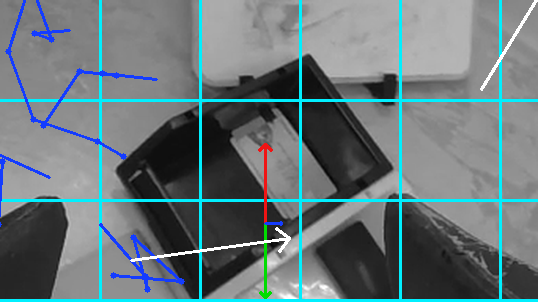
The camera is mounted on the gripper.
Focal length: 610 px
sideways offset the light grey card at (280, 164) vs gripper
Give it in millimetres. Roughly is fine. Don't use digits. right: thirty-two millimetres
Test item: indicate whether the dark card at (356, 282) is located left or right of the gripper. right
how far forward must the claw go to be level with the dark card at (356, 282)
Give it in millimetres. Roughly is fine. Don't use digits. one hundred fifty-three millimetres
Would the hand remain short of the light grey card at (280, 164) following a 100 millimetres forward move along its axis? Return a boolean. true
